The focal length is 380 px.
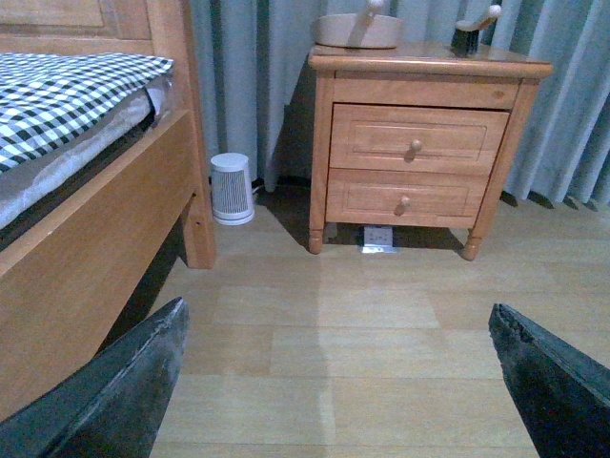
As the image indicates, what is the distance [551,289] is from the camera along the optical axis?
0.921 metres

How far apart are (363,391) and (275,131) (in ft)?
2.563

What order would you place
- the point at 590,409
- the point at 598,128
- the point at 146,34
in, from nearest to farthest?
the point at 590,409 → the point at 146,34 → the point at 598,128

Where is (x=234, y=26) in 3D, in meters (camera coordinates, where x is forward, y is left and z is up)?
(1.002, 0.185, 0.551)

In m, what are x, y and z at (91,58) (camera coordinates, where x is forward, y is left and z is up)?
(0.614, 0.349, 0.286)

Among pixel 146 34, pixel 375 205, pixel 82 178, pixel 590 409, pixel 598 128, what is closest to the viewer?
pixel 590 409

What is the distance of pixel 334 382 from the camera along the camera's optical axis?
68.8cm

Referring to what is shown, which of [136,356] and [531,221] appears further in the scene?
[531,221]

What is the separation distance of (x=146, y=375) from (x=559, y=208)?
1498 millimetres

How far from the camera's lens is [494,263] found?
1.009 m

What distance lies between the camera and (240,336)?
777 millimetres

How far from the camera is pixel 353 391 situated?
67.1 centimetres

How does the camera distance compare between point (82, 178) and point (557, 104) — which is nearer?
point (82, 178)

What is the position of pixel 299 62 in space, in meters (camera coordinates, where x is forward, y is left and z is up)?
(1.064, 0.014, 0.482)

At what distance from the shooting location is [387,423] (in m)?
0.621

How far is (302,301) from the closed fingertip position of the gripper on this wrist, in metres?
0.782

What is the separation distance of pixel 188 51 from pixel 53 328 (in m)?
0.512

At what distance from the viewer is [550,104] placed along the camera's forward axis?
1074mm

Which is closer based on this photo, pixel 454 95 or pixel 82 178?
pixel 82 178

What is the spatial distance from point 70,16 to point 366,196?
0.654 metres

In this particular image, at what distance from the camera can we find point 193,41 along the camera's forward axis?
2.228ft

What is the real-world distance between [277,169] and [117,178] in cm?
79.0

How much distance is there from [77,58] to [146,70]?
13.1cm

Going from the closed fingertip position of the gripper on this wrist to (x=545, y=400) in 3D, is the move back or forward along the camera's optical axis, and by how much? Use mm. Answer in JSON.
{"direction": "back", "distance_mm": 22}

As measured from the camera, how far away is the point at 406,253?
1039 millimetres

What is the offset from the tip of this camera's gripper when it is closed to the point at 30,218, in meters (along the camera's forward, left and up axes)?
(0.257, 0.270, 0.036)

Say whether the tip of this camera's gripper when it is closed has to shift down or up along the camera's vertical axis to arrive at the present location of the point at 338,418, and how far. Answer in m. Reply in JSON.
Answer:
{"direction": "down", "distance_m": 0.283}
